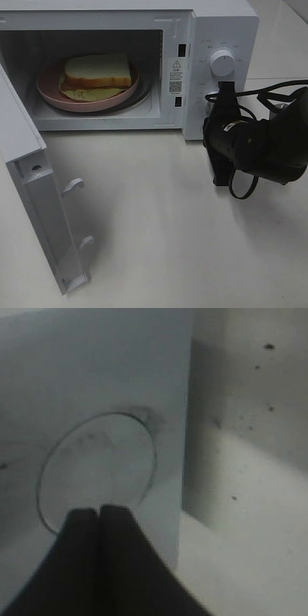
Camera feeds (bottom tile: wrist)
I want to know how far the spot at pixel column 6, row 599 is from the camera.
About 13.2 cm.

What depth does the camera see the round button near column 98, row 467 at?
About 13.3 cm.

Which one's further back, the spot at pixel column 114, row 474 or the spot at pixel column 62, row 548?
The spot at pixel column 114, row 474.

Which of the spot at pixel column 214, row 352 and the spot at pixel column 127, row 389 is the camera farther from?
The spot at pixel column 214, row 352.

